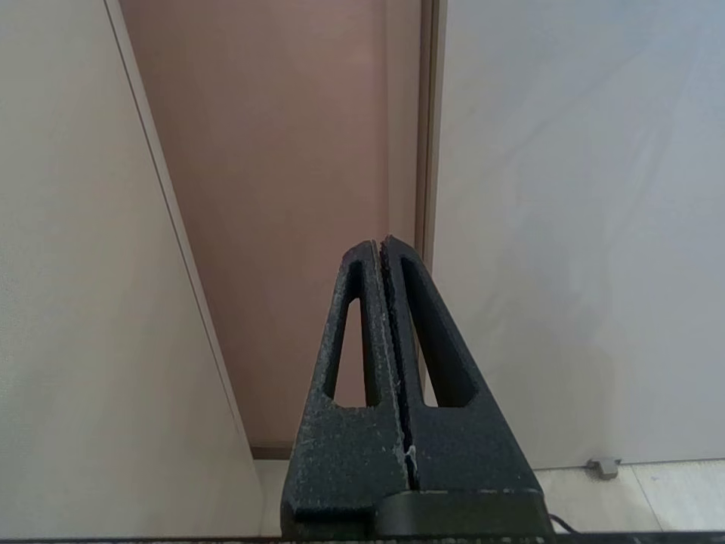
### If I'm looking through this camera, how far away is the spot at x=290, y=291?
709 mm

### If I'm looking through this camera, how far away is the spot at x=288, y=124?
573 mm

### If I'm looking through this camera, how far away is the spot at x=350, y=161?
595 mm

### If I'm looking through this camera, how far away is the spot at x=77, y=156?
357 mm

